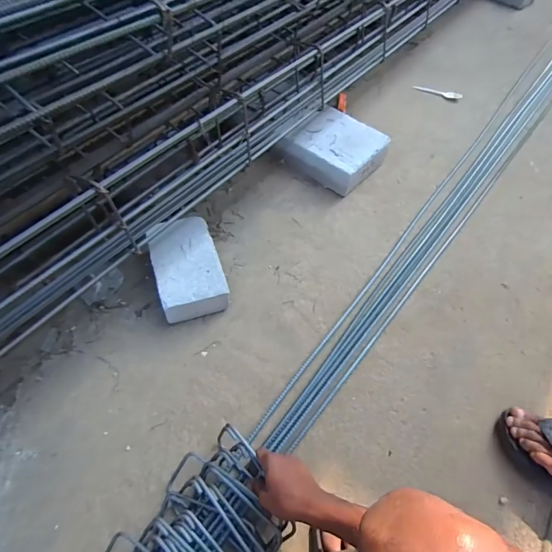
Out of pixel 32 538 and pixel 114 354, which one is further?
pixel 114 354

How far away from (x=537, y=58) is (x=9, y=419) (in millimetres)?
1857

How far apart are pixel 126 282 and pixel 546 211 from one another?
40.98 inches

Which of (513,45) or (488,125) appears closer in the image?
(488,125)

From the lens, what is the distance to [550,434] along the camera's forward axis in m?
0.60

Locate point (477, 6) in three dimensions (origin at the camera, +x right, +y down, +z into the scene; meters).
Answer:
(0.833, -1.110, 1.539)

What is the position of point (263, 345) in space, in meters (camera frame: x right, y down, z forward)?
(-0.023, 0.134, 0.723)

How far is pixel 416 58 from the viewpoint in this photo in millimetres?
1319

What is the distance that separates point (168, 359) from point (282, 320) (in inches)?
9.11

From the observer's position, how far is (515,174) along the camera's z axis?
1.03 meters

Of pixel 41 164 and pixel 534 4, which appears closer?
pixel 41 164

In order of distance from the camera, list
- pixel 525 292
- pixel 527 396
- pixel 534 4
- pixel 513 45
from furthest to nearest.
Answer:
pixel 534 4 → pixel 513 45 → pixel 525 292 → pixel 527 396

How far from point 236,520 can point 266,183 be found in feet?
2.37

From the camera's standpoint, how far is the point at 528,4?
157.9 cm

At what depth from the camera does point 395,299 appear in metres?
0.79

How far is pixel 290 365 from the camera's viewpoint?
705mm

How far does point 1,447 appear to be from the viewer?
0.59 meters

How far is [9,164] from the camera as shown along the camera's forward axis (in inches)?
21.93

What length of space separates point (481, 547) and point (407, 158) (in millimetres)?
1005

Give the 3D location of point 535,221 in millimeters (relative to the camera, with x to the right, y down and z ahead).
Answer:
(653, -137, 939)

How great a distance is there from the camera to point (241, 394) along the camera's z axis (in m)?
0.67

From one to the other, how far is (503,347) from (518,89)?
974 mm

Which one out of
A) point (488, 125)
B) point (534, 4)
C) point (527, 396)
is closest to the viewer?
point (527, 396)
